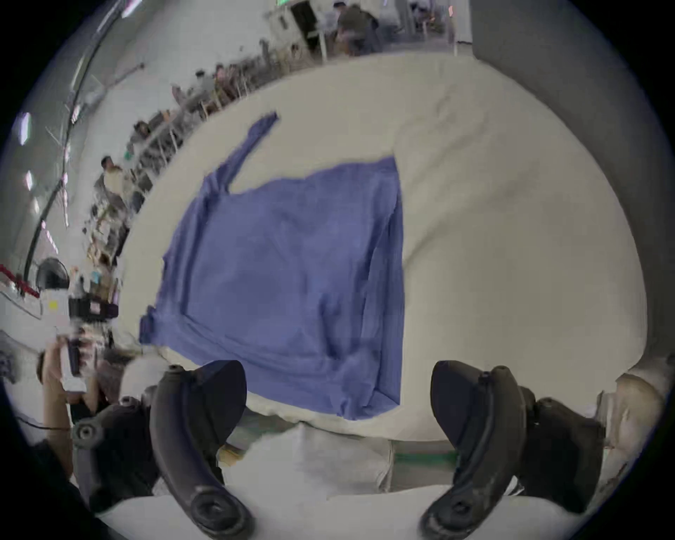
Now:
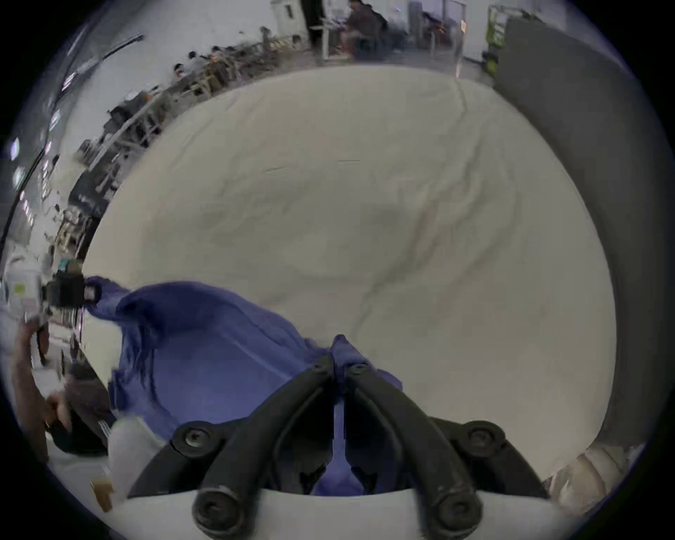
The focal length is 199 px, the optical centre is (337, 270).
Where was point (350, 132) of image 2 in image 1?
[342, 103]
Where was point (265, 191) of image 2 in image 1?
[284, 145]
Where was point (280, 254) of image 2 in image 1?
[297, 170]
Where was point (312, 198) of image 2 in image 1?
[317, 140]
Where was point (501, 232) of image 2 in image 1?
[460, 134]
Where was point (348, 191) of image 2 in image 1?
[341, 131]
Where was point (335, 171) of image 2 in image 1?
[332, 124]
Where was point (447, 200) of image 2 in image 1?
[413, 123]
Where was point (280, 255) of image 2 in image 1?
[297, 170]
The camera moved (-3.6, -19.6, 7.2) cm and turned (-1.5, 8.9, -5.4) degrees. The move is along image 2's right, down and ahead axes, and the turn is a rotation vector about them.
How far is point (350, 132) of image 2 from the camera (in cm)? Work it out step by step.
Same point in image 1: (342, 103)
Lens distortion: too large to triangulate
Depth ≈ 36.0 cm
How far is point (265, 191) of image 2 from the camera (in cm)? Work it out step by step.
Same point in image 1: (284, 145)
Lens distortion: too large to triangulate
Depth ≈ 32.1 cm
